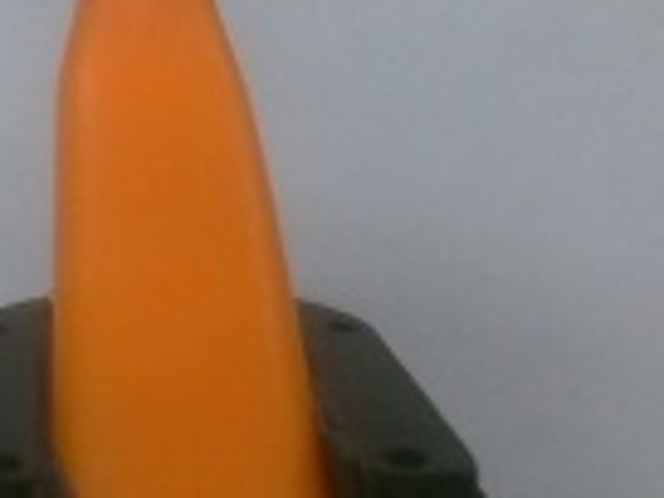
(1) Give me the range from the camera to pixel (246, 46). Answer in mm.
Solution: around 242 millimeters
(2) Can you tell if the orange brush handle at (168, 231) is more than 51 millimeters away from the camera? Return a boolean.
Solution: true
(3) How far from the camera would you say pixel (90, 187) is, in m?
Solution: around 0.113 meters
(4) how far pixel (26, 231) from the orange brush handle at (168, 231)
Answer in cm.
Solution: around 9.8 centimeters
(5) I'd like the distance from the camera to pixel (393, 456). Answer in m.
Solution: around 0.081 meters
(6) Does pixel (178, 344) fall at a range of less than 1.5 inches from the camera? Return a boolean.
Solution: false
